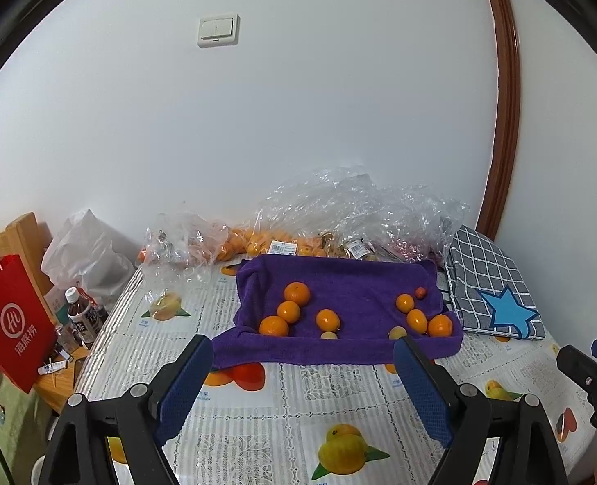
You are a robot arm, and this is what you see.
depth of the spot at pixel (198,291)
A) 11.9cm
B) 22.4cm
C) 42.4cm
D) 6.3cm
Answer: C
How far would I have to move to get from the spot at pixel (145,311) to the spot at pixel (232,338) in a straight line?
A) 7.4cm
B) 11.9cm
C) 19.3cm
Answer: C
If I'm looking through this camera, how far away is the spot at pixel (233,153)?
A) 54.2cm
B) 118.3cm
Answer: A
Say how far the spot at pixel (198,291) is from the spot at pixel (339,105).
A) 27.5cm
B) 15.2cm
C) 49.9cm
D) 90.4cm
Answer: C
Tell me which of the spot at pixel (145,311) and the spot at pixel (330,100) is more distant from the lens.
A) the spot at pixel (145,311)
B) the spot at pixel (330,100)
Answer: B
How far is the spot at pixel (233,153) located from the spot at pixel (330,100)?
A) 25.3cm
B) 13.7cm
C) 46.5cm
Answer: A
